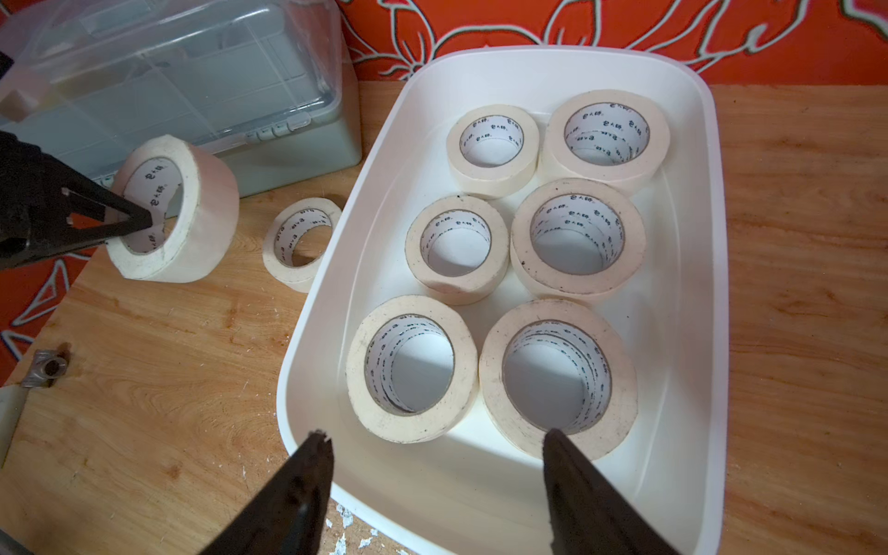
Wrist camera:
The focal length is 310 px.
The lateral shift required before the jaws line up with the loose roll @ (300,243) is 19.5 centimeters to the left.
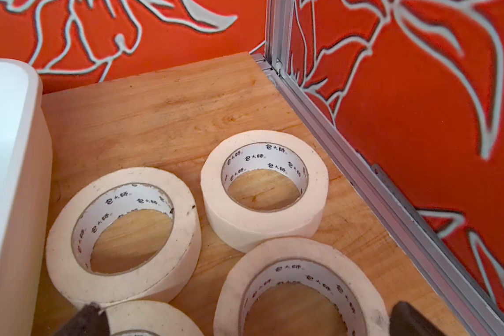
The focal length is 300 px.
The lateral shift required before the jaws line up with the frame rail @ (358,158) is 14.5 centimeters to the right.
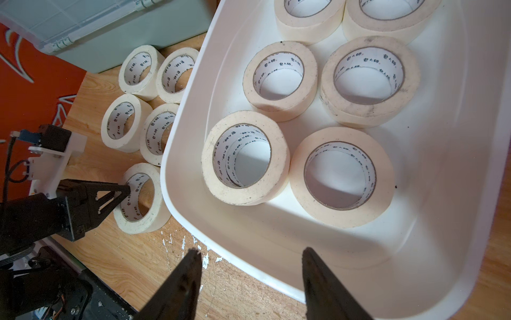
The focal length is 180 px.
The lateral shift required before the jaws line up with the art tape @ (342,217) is 8.5 centimeters to the right.
